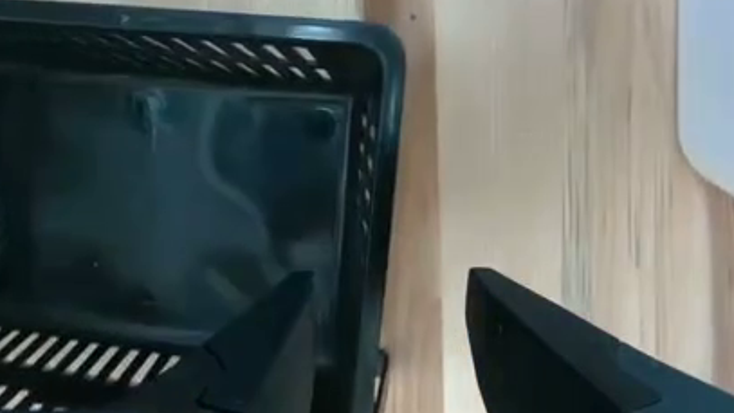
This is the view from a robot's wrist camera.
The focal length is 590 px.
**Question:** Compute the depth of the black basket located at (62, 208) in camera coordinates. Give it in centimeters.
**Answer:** 20.3 centimeters

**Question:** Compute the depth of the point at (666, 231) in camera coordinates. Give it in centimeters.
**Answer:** 21.3 centimeters

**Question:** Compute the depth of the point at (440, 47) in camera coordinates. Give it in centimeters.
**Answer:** 20.7 centimeters

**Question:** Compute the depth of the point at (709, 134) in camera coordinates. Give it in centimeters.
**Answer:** 17.9 centimeters

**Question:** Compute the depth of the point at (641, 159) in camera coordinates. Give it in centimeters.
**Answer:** 20.9 centimeters

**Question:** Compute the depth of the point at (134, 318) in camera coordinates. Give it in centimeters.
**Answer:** 21.0 centimeters

